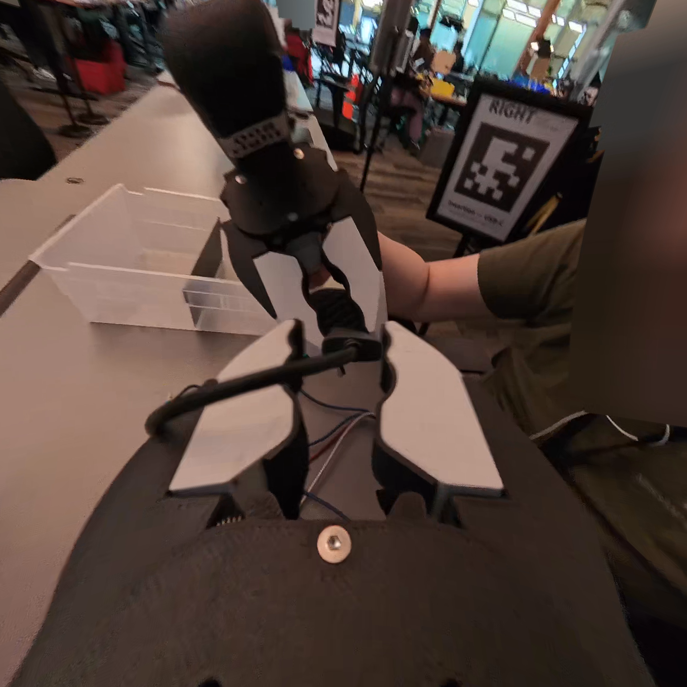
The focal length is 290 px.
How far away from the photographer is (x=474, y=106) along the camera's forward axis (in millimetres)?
630

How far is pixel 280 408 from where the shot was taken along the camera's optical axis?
0.267 ft

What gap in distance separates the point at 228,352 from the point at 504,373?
0.392m

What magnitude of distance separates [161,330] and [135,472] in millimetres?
392

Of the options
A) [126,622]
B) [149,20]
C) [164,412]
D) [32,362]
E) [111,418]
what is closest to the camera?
[126,622]

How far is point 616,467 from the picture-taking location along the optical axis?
0.953 feet

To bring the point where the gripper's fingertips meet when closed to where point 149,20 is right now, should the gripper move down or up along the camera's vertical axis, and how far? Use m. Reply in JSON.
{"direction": "up", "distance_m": 4.784}

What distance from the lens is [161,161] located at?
0.829m

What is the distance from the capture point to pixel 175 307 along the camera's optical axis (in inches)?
14.52

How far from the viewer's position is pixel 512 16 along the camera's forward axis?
4558mm

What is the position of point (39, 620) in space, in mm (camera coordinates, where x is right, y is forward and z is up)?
(-217, 206, -198)

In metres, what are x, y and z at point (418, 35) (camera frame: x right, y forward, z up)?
(1.059, 4.070, 4.343)

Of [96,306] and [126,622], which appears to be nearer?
[126,622]

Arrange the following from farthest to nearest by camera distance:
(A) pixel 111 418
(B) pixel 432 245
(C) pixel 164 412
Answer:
(B) pixel 432 245 > (A) pixel 111 418 > (C) pixel 164 412

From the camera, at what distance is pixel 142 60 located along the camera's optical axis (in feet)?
14.402

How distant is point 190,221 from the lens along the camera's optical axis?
48.1cm

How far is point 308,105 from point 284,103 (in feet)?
6.243

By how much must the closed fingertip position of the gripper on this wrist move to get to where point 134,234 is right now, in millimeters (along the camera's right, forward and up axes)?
(-346, 334, 172)

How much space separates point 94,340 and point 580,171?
1658mm

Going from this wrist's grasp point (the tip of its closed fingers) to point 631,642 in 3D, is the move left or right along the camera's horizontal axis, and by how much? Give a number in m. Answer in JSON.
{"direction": "right", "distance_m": 0.043}

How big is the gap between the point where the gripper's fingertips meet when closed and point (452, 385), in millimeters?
68

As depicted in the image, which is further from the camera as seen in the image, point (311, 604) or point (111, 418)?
point (111, 418)

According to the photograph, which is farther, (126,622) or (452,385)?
(452,385)

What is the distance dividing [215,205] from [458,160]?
1.928 feet

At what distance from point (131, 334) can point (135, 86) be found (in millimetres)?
5147

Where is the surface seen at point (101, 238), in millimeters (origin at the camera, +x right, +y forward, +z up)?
(-338, 403, 147)

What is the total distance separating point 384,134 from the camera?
13.818 ft
